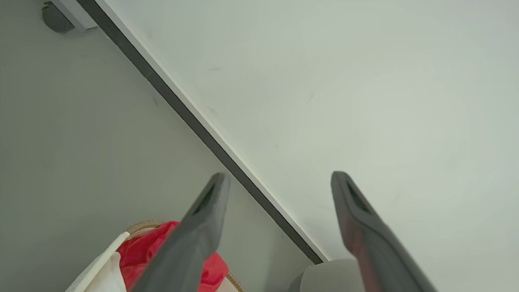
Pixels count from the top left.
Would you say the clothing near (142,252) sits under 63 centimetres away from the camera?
yes
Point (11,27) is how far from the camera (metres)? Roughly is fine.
That's 0.53 metres.
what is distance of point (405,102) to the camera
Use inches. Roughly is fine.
It's about 25 inches away.
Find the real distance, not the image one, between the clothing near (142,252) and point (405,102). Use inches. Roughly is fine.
Just about 27 inches.
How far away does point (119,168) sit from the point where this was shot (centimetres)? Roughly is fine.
Its depth is about 57 centimetres.
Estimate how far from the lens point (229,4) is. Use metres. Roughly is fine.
It's about 0.63 metres away.
